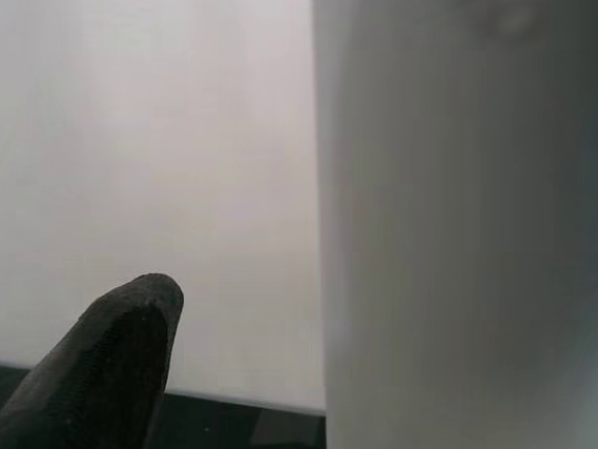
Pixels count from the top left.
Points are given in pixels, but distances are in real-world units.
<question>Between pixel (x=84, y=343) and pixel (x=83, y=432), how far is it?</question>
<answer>15 mm.</answer>
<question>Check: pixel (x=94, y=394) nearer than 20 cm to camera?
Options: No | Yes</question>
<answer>Yes</answer>
